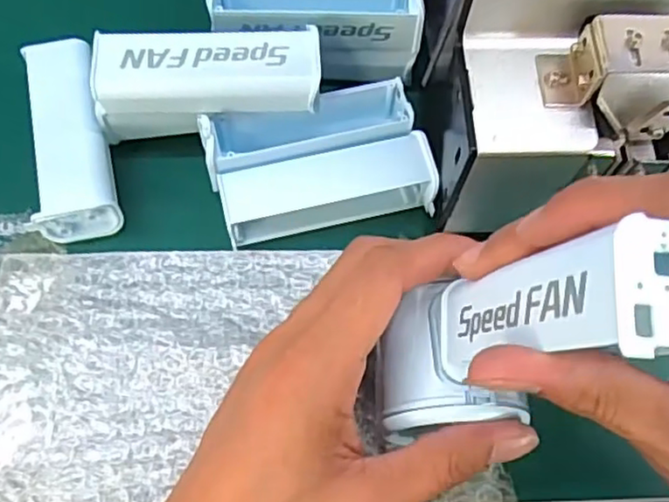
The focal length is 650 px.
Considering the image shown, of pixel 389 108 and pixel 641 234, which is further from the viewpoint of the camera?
pixel 389 108

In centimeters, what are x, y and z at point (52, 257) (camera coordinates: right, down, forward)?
(-13.3, 0.3, 30.7)

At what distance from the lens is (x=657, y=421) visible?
17.6 cm

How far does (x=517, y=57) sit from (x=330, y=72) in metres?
0.11

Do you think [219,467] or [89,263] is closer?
[219,467]

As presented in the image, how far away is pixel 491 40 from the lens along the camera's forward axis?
0.27m

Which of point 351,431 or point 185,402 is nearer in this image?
point 351,431

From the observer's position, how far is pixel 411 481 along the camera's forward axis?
0.22m

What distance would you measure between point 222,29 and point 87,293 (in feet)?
0.46

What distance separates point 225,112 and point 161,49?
1.55 inches

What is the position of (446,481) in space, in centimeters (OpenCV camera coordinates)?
(3.8, 7.9, 22.3)

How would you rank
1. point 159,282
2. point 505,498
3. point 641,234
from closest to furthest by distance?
point 641,234, point 505,498, point 159,282

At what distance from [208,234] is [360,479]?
15.1cm

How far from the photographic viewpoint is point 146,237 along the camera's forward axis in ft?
1.05

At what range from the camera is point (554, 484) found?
10.76 inches

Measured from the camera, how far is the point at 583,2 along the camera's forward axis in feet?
0.85

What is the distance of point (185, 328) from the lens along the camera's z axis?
0.30 meters

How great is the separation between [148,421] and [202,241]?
89 millimetres

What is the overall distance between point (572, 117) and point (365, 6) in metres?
0.13

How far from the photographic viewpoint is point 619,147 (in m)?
0.26

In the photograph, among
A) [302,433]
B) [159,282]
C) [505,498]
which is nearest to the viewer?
[302,433]

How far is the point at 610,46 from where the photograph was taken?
0.24 metres

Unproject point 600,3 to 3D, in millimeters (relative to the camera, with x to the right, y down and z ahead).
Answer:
(105, -98, 258)
